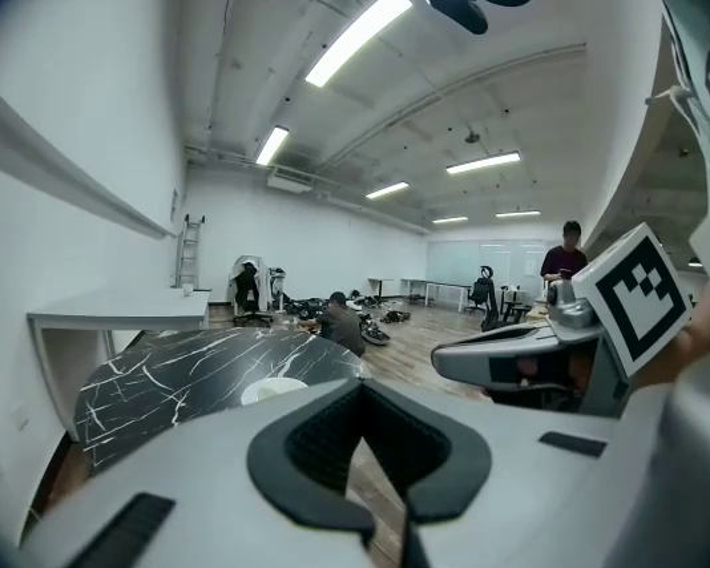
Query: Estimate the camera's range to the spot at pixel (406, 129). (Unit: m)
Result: 2.997 m.
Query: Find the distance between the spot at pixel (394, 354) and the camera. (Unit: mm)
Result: 2378 mm.
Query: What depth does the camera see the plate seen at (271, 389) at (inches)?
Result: 15.7 in.
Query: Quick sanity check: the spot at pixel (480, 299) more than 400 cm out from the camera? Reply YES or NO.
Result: YES.
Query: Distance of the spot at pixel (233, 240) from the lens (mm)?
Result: 3894 mm.
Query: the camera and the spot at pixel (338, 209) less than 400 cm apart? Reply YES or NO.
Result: NO.
